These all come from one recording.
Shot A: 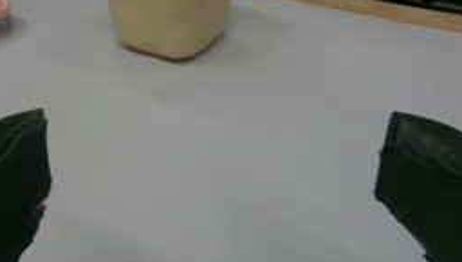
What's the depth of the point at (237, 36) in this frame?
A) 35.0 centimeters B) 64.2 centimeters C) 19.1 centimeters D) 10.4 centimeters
A

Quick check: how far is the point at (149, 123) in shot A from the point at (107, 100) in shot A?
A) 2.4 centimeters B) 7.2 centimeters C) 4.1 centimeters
C

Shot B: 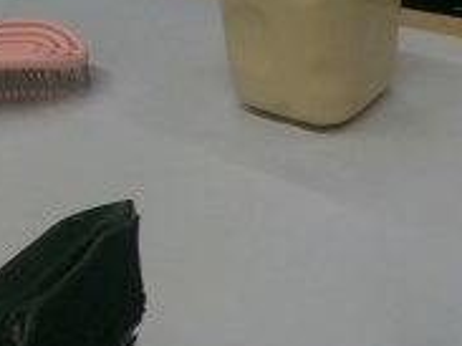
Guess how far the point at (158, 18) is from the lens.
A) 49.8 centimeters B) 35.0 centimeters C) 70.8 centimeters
A

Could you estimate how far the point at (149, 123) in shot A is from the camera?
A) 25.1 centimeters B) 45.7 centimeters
A

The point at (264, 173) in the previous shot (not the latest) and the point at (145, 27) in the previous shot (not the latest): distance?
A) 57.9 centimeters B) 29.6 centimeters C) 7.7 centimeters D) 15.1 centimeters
D

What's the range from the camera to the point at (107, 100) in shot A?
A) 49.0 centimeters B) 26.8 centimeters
B

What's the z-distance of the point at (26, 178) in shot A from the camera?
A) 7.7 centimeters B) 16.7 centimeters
A

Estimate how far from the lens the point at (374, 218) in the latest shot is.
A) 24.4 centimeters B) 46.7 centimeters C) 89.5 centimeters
A

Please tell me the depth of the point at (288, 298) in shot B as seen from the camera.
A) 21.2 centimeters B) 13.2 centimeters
A

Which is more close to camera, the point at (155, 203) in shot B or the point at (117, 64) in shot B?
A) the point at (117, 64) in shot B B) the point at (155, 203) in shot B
B

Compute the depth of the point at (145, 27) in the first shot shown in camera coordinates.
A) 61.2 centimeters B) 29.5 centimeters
B

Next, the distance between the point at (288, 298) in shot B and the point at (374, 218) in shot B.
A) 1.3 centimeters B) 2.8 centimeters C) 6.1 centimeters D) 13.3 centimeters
C

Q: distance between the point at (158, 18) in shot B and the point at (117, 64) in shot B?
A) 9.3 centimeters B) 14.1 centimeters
A

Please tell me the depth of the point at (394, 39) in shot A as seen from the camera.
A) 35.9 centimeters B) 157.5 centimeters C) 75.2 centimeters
A

